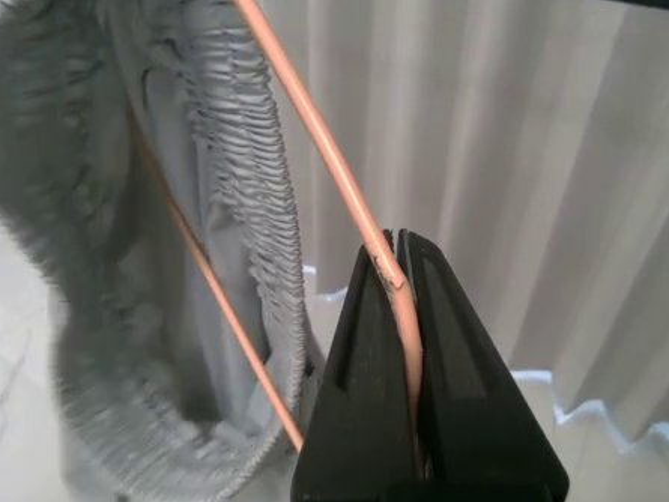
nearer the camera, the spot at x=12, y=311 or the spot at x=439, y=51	The spot at x=439, y=51.
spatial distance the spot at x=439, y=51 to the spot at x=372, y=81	19 centimetres.
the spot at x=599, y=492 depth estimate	114 centimetres.
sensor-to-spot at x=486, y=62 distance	99 centimetres.
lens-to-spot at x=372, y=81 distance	119 centimetres.
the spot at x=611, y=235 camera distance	104 centimetres.
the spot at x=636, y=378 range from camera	117 centimetres.
